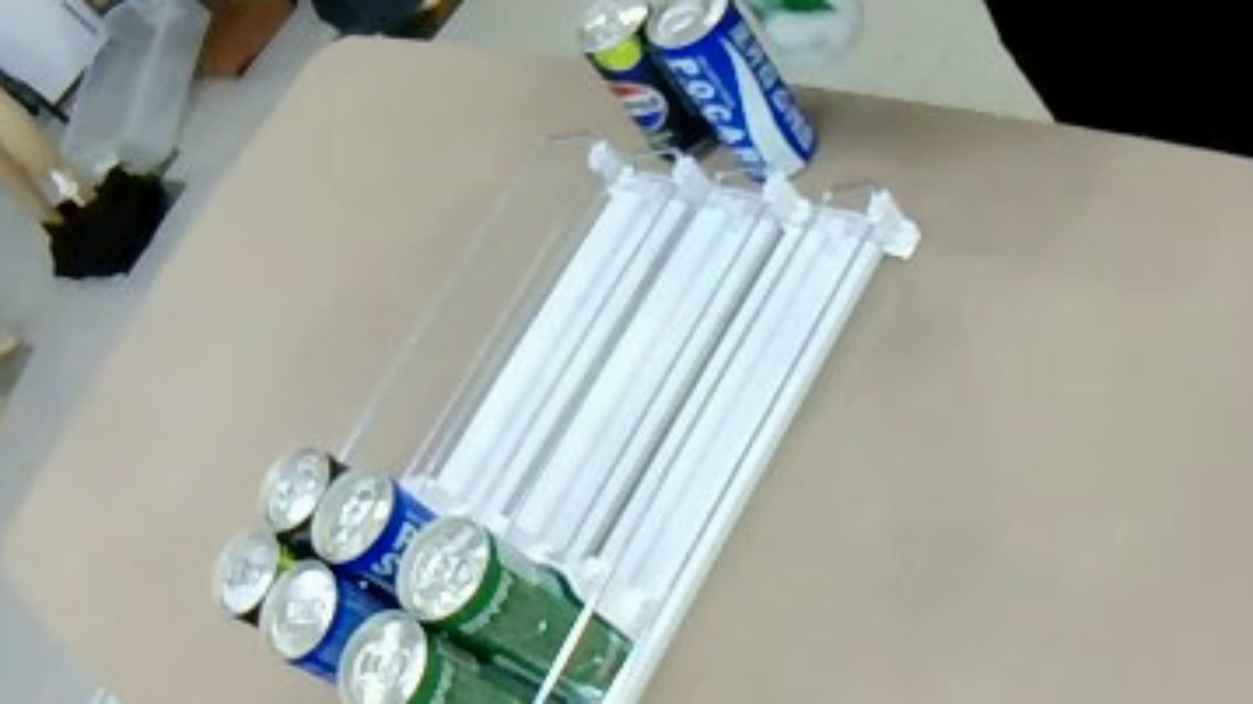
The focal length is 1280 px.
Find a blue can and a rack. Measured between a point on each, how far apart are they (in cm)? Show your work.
Blue can: pixel (705, 40), depth: about 68.9 cm
Rack: pixel (607, 373), depth: about 76.7 cm
Difference in the image plane: about 19.3 cm
Depth difference = 76.7 - 68.9 = 7.8 cm
Total distance = sqrt(difference in the image plane^2 + depth difference^2) = sqrt(19.3^2 + 7.8^2) = 20.8 cm
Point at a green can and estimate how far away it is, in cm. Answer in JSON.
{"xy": [404, 677], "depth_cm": 54.6}
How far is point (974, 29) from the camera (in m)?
2.042
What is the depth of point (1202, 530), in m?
0.573
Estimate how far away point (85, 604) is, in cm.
91.7
